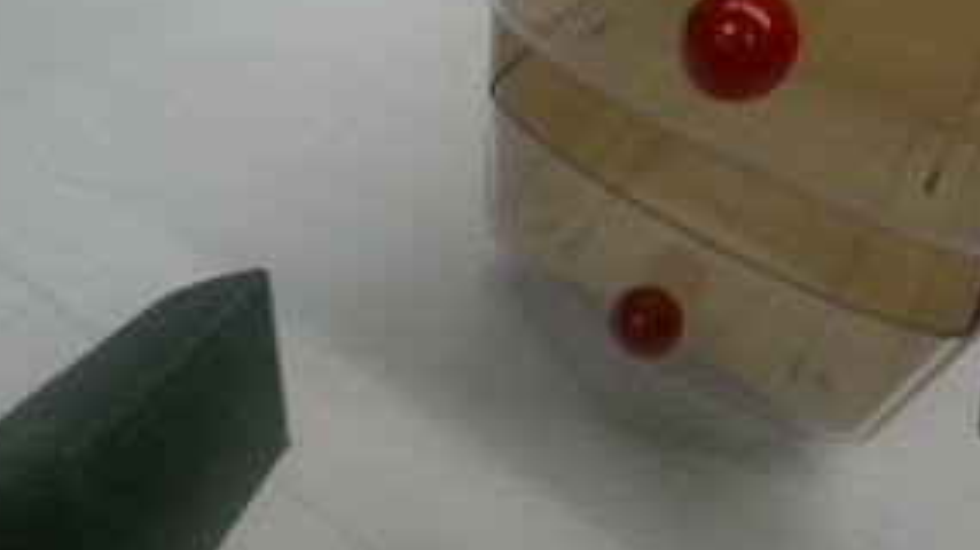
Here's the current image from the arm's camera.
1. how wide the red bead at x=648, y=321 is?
0.6 inches.
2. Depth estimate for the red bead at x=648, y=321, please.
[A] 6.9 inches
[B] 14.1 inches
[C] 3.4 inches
A
